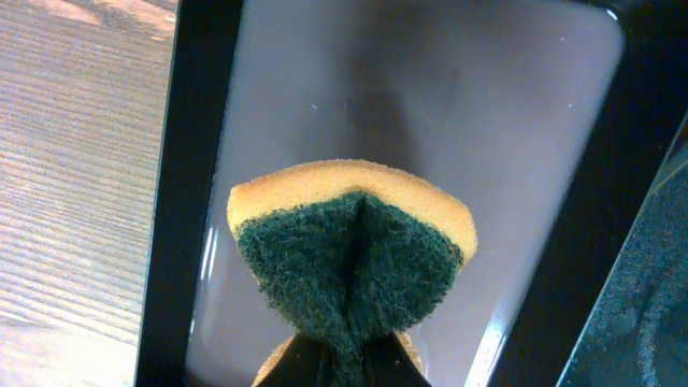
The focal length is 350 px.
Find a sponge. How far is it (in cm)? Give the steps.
Pixel: (355, 235)
Edges: (296, 166), (418, 322)
Apparent size = √((418 − 296)² + (322 − 166)²) = 198 px
Real size ≈ 4.6 cm
Depth = focal length × real size ÷ apparent size = 350 × 4.6 ÷ 198 = 8.1 cm
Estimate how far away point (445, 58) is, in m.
0.160
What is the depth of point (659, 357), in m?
0.185
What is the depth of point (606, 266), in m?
0.140
